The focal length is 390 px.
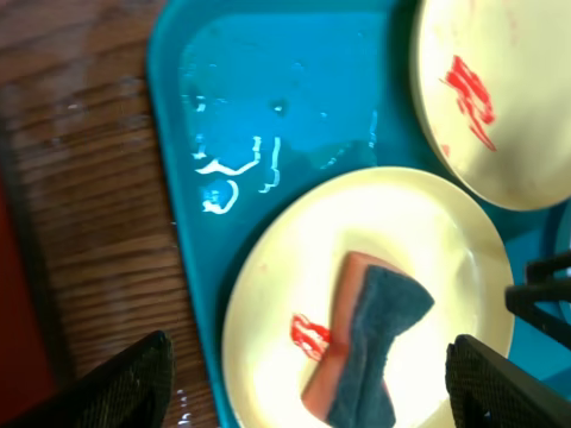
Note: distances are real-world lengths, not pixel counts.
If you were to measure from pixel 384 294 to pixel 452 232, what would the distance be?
6.9cm

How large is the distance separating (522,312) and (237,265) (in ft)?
0.525

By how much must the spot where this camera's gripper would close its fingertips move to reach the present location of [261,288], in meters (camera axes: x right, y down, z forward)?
(-0.018, 0.005, 0.111)

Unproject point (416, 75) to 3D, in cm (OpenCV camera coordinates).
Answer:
(7.1, -7.5, 20.4)

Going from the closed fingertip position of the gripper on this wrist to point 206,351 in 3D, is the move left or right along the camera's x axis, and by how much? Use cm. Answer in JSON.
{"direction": "left", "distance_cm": 4.5}

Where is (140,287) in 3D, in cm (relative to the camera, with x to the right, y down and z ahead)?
(-7.3, 3.7, 20.0)

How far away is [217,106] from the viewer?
0.660 ft

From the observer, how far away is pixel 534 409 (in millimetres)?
59

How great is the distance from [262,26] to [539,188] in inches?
8.27

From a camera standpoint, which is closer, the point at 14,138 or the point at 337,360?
the point at 14,138

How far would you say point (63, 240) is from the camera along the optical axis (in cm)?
18.9

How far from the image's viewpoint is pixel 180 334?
20.7 centimetres

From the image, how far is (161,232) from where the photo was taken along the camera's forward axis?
7.92 inches

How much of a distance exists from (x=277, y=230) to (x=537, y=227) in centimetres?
20.1

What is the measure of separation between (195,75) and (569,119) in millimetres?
257

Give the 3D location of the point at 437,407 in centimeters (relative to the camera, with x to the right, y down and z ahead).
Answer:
(10.3, 13.1, 25.3)

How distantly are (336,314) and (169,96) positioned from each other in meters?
0.145

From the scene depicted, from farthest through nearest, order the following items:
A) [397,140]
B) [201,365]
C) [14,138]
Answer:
1. [397,140]
2. [201,365]
3. [14,138]

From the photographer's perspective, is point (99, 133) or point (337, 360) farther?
point (337, 360)

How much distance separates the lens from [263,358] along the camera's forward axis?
0.212 m

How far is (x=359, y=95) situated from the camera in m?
0.223

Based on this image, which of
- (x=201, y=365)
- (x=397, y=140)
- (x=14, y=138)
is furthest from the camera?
(x=397, y=140)

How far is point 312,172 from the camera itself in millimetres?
218

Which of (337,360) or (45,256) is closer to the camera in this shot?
(45,256)

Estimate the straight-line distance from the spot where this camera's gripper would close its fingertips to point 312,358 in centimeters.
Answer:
13.7

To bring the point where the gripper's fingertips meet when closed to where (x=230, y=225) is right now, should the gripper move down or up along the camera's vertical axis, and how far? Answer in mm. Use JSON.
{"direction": "up", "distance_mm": 28}

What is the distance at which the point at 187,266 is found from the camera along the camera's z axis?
0.192 meters
